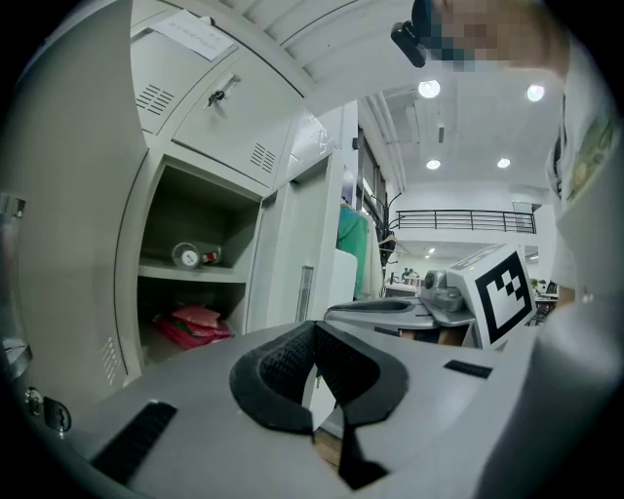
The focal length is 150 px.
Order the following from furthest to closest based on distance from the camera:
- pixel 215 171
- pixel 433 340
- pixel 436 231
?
pixel 436 231 → pixel 215 171 → pixel 433 340

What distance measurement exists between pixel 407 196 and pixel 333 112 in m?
5.280

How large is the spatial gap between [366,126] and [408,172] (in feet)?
9.535

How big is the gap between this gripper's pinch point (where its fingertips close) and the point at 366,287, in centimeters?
93.8

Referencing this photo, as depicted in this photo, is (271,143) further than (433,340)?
Yes

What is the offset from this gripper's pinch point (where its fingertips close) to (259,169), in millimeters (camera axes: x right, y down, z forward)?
(-142, -252, 224)

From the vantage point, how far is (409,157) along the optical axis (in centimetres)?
409.4

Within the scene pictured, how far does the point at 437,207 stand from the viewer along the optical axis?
4.619m

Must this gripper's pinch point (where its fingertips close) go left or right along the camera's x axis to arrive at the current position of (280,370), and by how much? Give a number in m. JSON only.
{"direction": "left", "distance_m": 0.024}

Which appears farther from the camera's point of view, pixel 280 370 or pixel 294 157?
pixel 294 157

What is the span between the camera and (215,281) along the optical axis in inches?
10.34

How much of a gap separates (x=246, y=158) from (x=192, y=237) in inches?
12.98

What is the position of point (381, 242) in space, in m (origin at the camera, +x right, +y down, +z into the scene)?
(0.606, -0.047, 1.227)

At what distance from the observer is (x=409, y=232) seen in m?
5.185

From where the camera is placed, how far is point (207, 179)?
0.259 metres

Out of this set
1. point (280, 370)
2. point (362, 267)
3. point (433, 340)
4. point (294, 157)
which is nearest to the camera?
point (280, 370)

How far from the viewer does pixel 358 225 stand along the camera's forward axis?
3.520ft

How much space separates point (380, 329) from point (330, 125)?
6.553 feet

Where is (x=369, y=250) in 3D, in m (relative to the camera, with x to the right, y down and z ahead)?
(0.398, 0.025, 1.005)

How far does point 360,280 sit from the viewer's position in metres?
0.967

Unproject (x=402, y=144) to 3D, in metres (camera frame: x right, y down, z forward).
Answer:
(2.842, -3.285, 3.696)

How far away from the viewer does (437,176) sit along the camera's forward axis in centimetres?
442.4

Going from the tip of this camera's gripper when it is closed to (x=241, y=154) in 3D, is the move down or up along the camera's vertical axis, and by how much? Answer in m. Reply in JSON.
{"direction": "up", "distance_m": 0.271}

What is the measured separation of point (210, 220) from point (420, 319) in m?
0.606

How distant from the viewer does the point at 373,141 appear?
349.3cm

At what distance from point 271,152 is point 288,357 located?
44.2 cm

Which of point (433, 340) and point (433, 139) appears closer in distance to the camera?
point (433, 340)
